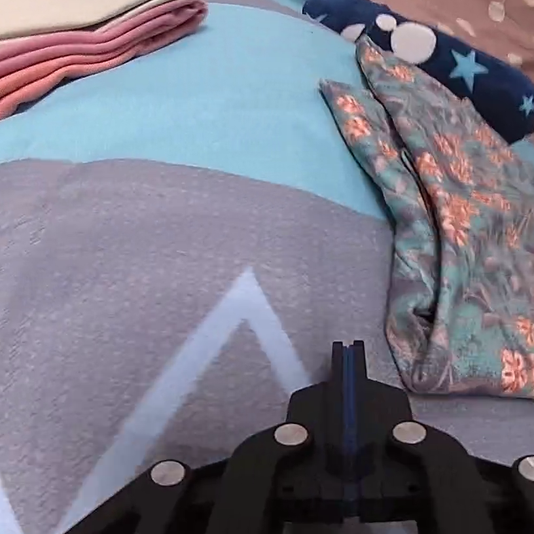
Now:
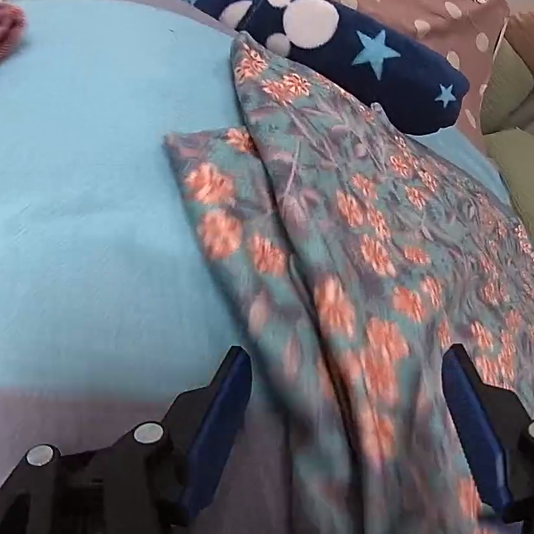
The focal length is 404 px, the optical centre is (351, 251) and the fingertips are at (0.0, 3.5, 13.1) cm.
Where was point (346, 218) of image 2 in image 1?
[439, 147]
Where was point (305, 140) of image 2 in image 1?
[411, 99]
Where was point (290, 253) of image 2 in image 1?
[401, 148]
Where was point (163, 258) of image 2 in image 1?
[320, 137]
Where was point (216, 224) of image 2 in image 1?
[356, 123]
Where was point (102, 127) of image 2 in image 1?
[274, 73]
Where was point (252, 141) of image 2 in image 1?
[374, 96]
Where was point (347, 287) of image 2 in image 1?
[438, 169]
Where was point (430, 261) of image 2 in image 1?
[503, 190]
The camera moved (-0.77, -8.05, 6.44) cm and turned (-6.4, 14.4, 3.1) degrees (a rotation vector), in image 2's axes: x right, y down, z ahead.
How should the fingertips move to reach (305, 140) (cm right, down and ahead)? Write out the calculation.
In image 1: (411, 99)
Lens distortion: too large to triangulate
Estimated depth ≈ 18.2 cm
Right of the camera ≈ -2.1 cm
Down from the camera ≈ -5.2 cm
Offset = (right, down, depth) - fingertips = (-2.1, -5.2, 18.2) - (0.0, 3.5, 13.1) = (-2.1, -8.7, 5.1) cm
If I closed now, would that point be between the fingertips? no
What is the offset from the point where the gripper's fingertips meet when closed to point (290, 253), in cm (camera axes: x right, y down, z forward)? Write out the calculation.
In image 1: (401, 148)
Lens distortion: small
Corrected for the turn = (401, 148) rotated by (6.4, -14.4, -3.1) degrees = (292, 98)
Parallax in y = 98 - 253 = -155 px
Pixels from centre = 98 - 251 = -153 px
Depth = (focal length * move down - pixels from centre * move ahead) / parallax = (404 * (-8.05) - (-153) * 6.44) / (-155) = (-3252.2 - (-985.32)) / (-155) = -2266.88 / (-155) = 14.6 cm
Right of the camera = (x - centre x) * depth / focal length = (290 - 351) * 14.6 / 404 = -2.2 cm
Down from the camera = (y - centre y) * depth / focal length = (253 - 251) * 14.6 / 404 = 0.1 cm
Offset = (right, down, depth) - fingertips = (-2.2, 0.1, 14.6) - (0.0, 3.5, 13.1) = (-2.2, -3.4, 1.5) cm
If I closed now, would that point be between the fingertips? no
